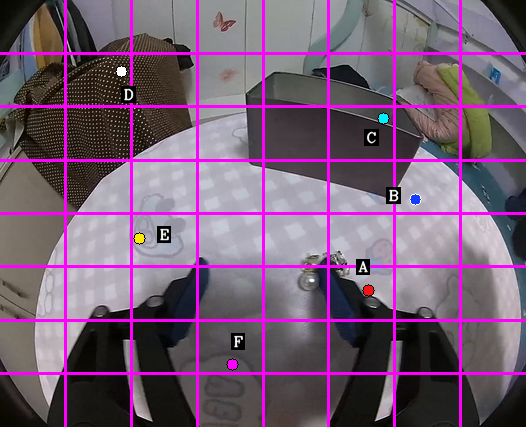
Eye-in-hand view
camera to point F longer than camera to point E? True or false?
False
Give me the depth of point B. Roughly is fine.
About 16 cm
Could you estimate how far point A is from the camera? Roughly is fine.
About 11 cm
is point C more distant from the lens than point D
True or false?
False
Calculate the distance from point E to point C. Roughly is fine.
About 27 cm
